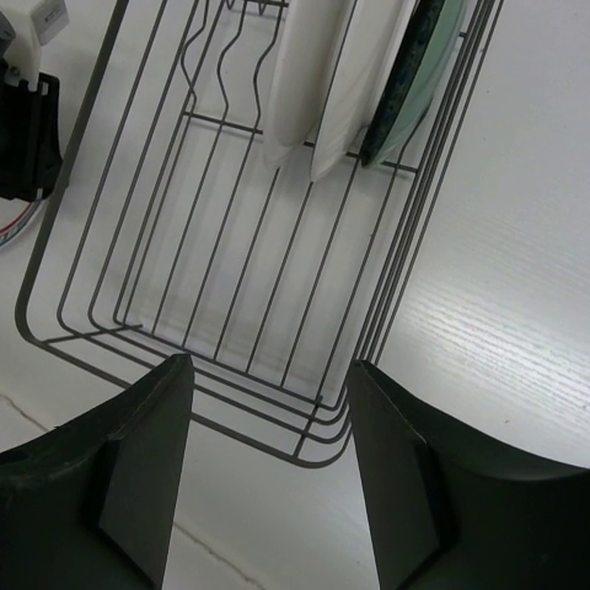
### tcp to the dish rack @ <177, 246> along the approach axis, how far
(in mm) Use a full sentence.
Only counting the approach direction, the dish rack is forward of the fingertip plane by 237mm.

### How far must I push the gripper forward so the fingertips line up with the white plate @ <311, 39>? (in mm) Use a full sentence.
Measured along the approach axis, the fingertips are short of the white plate @ <311, 39> by 170mm.

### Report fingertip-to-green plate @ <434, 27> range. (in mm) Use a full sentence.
The Euclidean distance from the gripper fingertips to the green plate @ <434, 27> is 207mm.

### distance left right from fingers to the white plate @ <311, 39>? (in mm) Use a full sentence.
Taken left-right from the claw, the white plate @ <311, 39> is located 22mm to the right.

